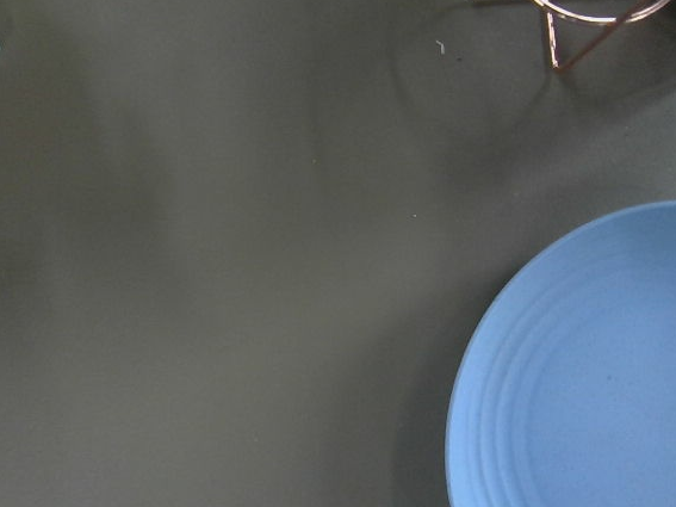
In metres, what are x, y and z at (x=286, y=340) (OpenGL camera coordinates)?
(-0.026, -0.043, -0.276)

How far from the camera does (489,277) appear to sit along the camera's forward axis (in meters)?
0.280

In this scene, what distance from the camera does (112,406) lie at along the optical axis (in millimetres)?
273

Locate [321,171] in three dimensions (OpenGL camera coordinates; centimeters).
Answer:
(-0.8, 4.1, -28.0)

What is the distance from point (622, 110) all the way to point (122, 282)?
10.55 inches

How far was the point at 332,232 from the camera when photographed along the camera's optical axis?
279 mm

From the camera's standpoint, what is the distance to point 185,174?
279mm

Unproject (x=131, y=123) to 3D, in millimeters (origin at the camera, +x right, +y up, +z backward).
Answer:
(-104, 65, -280)

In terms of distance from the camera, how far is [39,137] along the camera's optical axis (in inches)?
10.99

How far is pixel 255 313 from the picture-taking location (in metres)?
0.276

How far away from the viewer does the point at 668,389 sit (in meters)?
0.275

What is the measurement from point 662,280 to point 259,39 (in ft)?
0.772

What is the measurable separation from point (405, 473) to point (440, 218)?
0.128 m

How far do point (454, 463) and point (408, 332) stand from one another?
0.213 feet

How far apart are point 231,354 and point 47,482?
0.359 ft

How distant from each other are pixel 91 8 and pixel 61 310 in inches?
6.03

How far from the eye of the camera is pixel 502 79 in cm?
28.4

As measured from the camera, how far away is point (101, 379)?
0.273m
